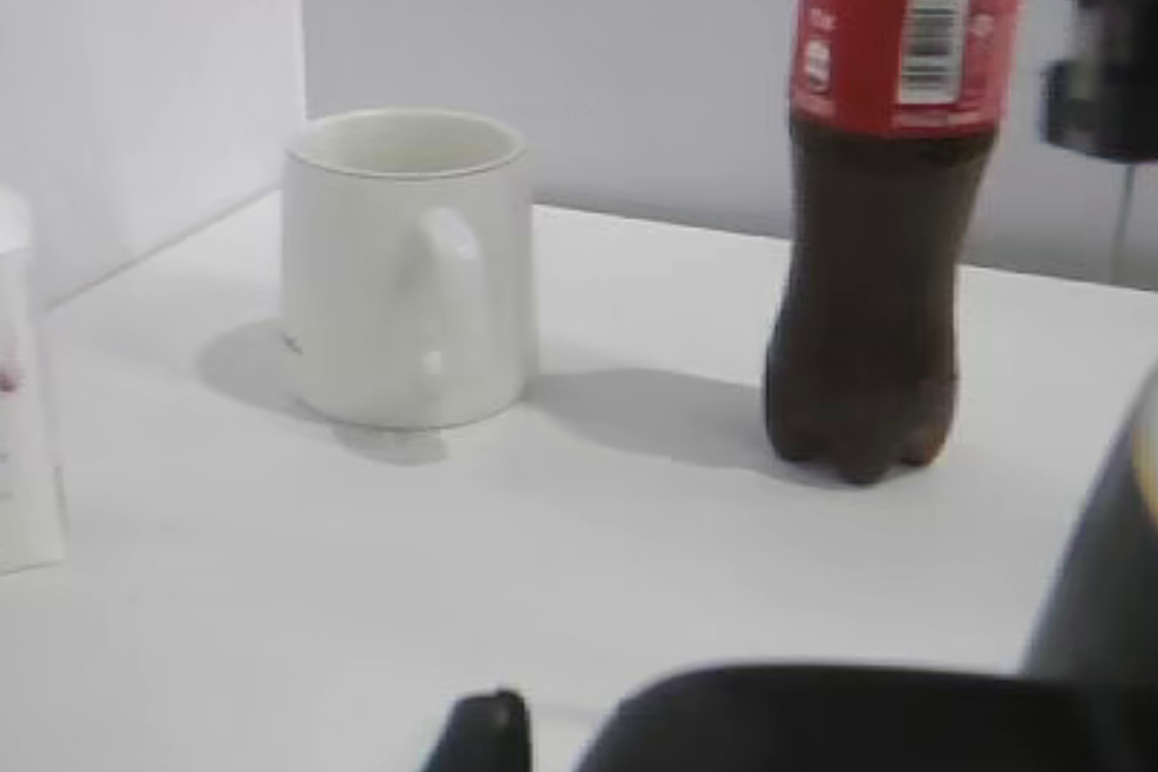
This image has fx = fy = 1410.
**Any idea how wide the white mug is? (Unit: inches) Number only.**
3.3

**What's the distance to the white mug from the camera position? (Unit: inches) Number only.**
17.7

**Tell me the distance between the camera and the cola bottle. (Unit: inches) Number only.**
16.8

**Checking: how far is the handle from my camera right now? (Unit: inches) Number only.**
3.0

